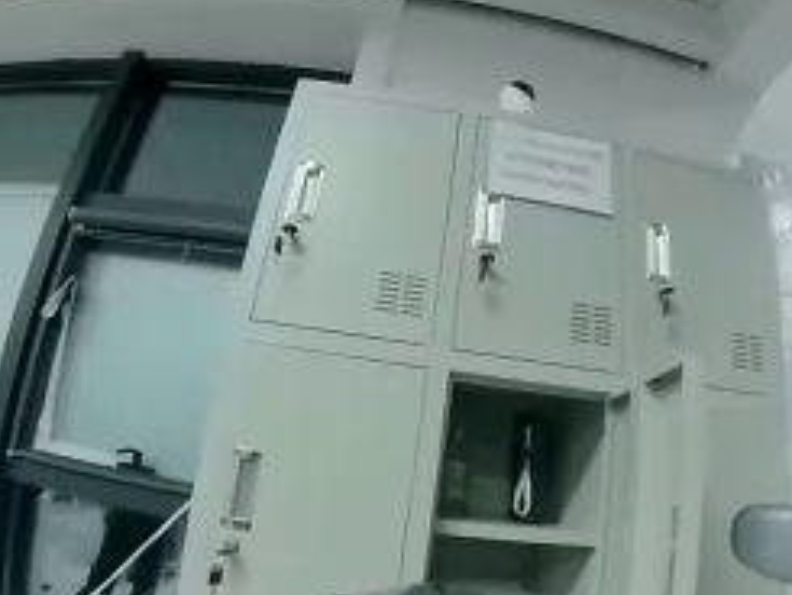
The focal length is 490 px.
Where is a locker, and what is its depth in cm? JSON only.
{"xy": [357, 227], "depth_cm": 72.2}
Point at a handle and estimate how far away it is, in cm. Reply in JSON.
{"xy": [240, 457], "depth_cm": 62.2}
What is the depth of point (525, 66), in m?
1.428
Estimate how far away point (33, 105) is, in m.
1.617
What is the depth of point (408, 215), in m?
0.736
